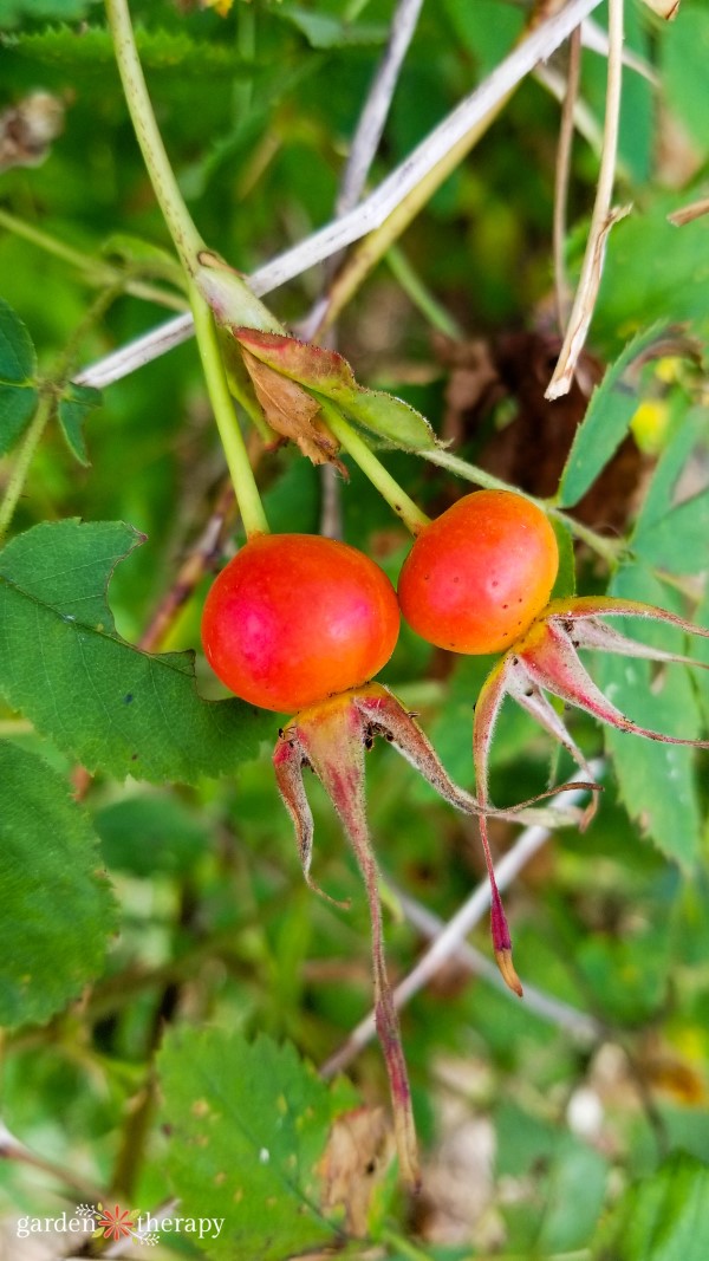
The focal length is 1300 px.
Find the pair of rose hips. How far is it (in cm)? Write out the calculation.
Location: (356, 609)
Opposite edges: (205, 650), (555, 551)
Size in the image = √((555 - 205)² + (650 - 551)²) = 364 px
Actual size ≈ 2.4 cm
Depth = focal length · actual size / size in the image = 1300 · 2.4 / 364 = 8.6 cm
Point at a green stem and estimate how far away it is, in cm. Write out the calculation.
Location: (226, 418)
Opposite edges: (193, 285), (257, 532)
Size in the image = √((257 - 193)² + (532 - 285)²) = 255 px
Actual size ≈ 1.8 cm
Depth = focal length · actual size / size in the image = 1300 · 1.8 / 255 = 9.2 cm
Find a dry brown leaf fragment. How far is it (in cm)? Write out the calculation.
Location: (356, 1164)
Opposite edges: (348, 1230), (365, 1107)
Size in the image = √((365 - 348)² + (1230 - 1107)²) = 124 px
Actual size ≈ 1.1 cm
Depth = focal length · actual size / size in the image = 1300 · 1.1 / 124 = 11.5 cm
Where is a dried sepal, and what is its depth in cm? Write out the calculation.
Location: (346, 791)
Opposite edges: (316, 708), (417, 1184)
Size in the image = √((417 - 316)² + (1184 - 708)²) = 487 px
Actual size ≈ 3.2 cm
Depth = focal length · actual size / size in the image = 1300 · 3.2 / 487 = 8.5 cm
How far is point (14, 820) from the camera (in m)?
0.095
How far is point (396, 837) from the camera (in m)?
0.175
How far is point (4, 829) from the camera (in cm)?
9.4
